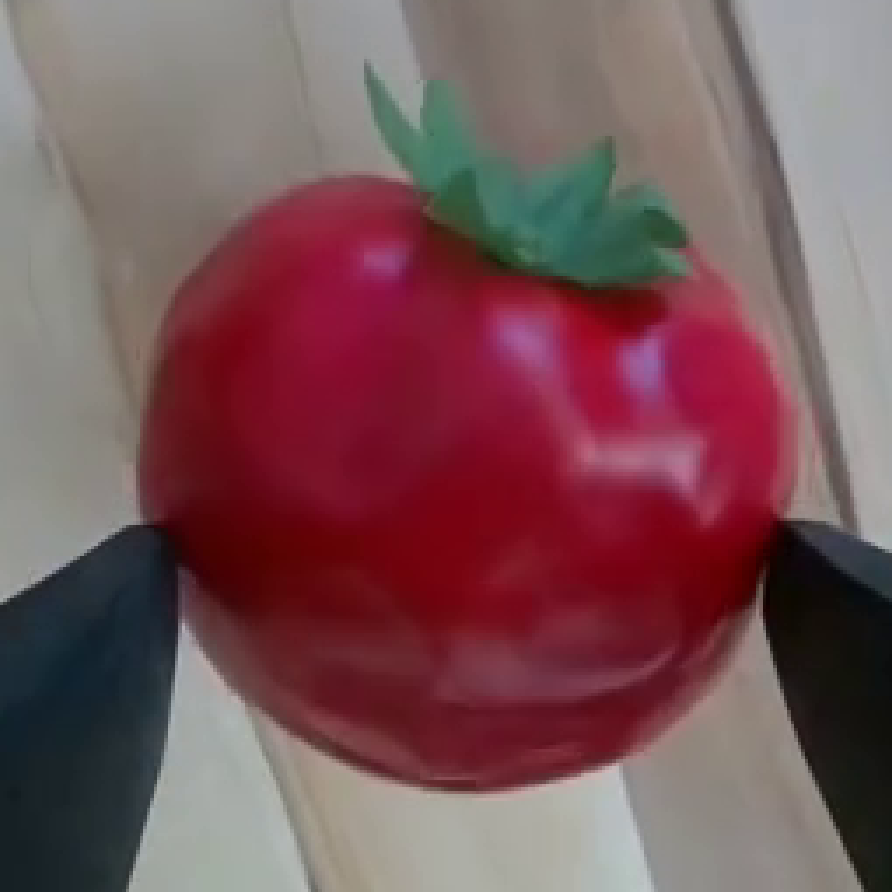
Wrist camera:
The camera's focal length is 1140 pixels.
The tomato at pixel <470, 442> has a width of 6.2 cm.
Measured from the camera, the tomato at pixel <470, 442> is 9.6 cm away.
